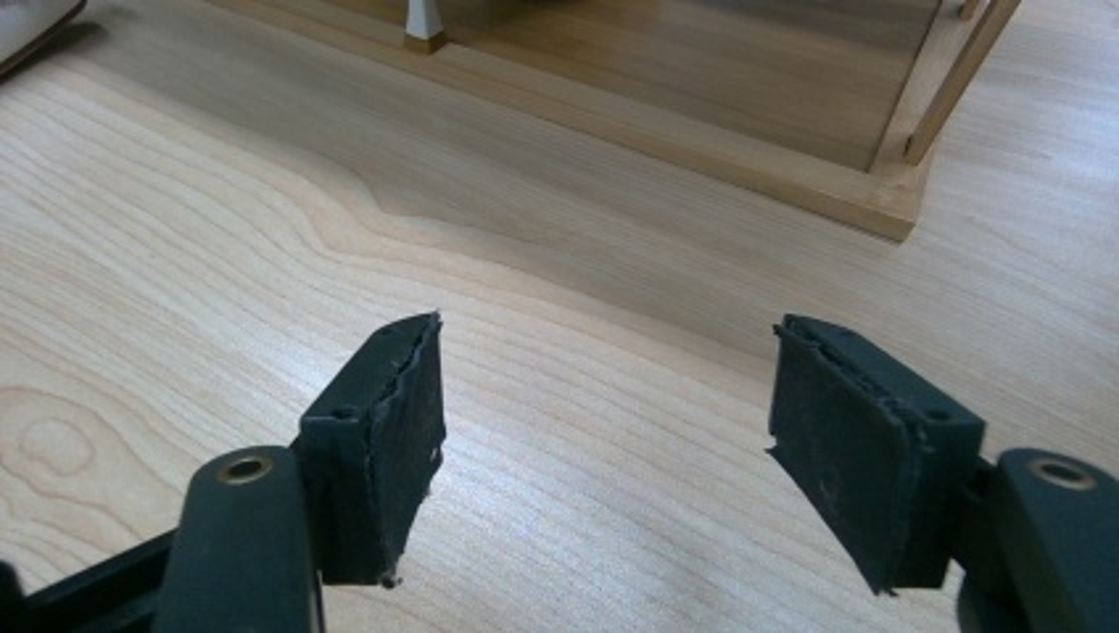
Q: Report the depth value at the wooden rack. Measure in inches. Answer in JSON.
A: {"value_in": 9.8}
